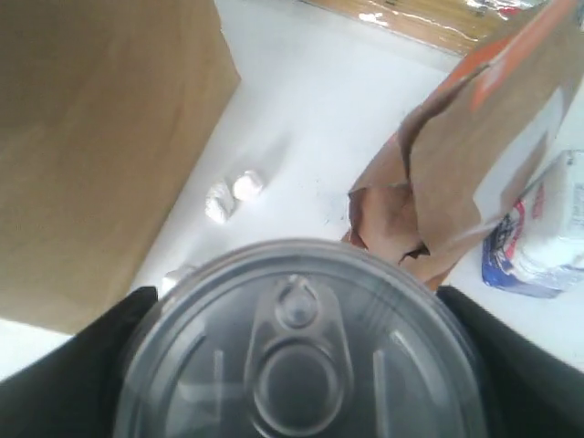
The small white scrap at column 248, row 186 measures 2.2 cm across.
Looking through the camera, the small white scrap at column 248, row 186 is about 29.8 cm away.
